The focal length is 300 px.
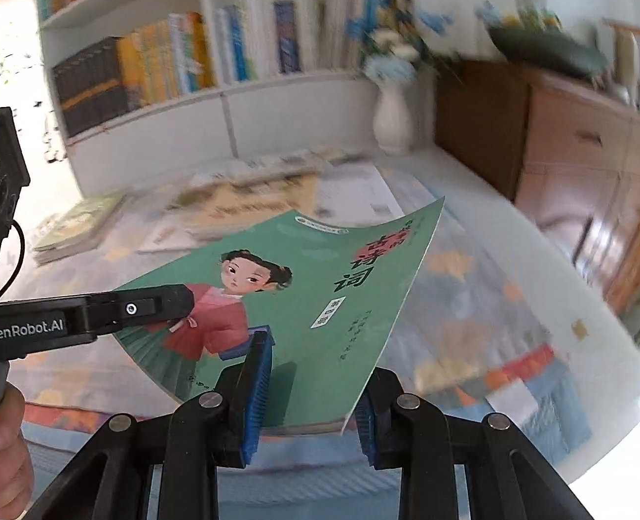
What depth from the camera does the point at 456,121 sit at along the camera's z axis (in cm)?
58.8

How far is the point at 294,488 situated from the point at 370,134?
75.4 cm

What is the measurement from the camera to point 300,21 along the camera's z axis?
0.57 meters

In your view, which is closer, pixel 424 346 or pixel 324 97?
pixel 424 346

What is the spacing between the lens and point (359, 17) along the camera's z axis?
56.1 centimetres

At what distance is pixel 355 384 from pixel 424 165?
1.929ft

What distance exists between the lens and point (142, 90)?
600 mm

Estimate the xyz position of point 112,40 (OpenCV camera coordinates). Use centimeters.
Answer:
(-50.3, -54.8, 46.8)

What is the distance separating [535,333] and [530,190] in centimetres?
33.0

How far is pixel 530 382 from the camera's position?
0.20 metres

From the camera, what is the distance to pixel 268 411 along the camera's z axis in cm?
10.2

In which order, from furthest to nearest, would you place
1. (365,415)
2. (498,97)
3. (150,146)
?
(150,146), (498,97), (365,415)

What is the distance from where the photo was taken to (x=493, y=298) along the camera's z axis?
28.6 cm

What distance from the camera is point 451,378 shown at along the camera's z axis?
22.1 centimetres

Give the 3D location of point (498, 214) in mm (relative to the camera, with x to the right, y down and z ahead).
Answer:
(287, -73, 426)

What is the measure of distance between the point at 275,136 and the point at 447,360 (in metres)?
0.65

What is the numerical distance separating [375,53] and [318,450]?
70.3cm

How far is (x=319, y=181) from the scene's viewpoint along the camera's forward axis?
0.51 meters

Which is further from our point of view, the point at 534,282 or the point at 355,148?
the point at 355,148

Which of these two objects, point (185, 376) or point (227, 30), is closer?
point (185, 376)

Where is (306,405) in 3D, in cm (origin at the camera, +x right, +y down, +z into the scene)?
(-0.4, 5.0, 9.6)

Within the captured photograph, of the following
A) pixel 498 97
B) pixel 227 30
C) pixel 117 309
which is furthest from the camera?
pixel 227 30

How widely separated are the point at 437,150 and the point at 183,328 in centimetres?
69.5
